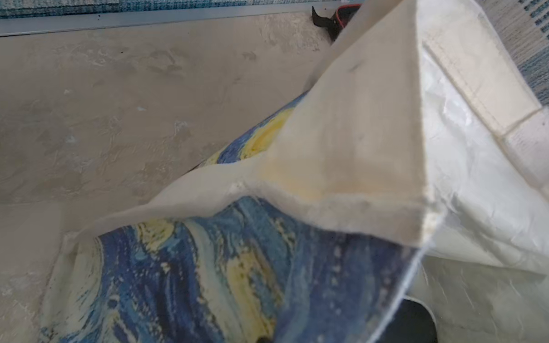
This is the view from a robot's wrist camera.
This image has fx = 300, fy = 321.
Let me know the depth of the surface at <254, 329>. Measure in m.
Roughly 0.111 metres.
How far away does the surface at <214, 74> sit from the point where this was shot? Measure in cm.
That's 41.0 centimetres.
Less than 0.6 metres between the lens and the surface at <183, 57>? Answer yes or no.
yes
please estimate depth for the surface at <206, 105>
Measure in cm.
Around 38.4 centimetres.
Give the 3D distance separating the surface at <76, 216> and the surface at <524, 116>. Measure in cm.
Roughly 34.8 centimetres in a straight line.
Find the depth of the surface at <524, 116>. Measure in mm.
It's roughly 178 millimetres from the lens.
